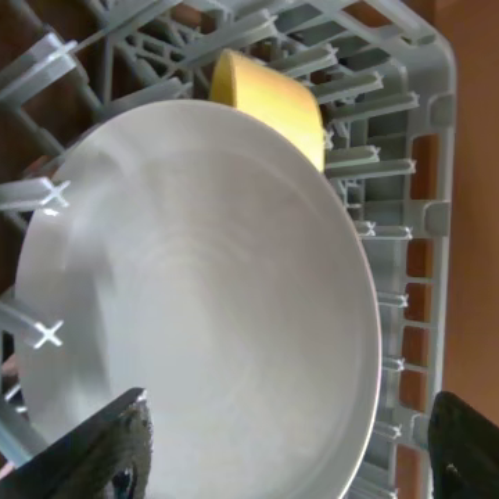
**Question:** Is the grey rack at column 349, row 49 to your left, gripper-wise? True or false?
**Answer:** False

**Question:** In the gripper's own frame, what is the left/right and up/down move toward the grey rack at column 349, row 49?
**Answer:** 5.4cm right, 6.7cm up

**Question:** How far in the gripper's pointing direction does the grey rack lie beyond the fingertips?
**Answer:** 34.0cm

